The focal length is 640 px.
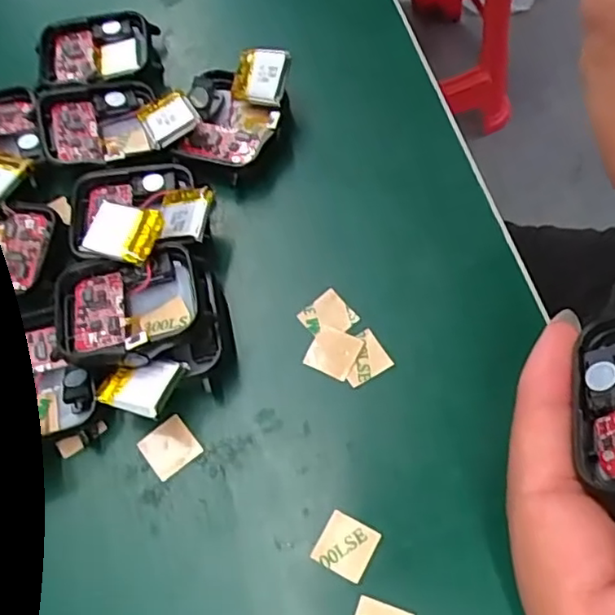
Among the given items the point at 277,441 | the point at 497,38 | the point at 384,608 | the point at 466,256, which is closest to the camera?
the point at 384,608

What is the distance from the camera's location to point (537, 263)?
1.339 feet

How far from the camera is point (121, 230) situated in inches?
8.16

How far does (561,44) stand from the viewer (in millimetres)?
1199

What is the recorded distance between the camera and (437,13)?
131.6cm

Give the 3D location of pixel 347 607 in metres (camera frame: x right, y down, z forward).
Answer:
(0.011, 0.083, 0.171)

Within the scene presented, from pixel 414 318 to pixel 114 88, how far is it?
0.481 feet

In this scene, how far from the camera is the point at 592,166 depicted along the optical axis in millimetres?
1090

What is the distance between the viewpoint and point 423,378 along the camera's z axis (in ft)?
0.652

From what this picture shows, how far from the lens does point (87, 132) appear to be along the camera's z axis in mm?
244

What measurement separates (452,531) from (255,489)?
0.059m

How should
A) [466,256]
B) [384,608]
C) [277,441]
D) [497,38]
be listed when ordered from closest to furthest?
[384,608], [277,441], [466,256], [497,38]

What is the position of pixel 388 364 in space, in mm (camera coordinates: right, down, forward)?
(26, 18, 202)

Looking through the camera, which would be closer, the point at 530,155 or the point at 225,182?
the point at 225,182

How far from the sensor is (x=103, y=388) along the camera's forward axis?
0.191 m

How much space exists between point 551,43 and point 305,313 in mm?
1197

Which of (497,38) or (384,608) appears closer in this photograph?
(384,608)

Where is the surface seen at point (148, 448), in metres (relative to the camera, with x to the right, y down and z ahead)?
(-0.048, 0.043, 0.196)

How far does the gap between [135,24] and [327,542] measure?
0.219 metres

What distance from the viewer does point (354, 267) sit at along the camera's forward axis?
0.724 ft

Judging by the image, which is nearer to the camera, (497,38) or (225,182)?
(225,182)

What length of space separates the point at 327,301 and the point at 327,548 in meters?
0.079

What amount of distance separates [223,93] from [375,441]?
147 mm
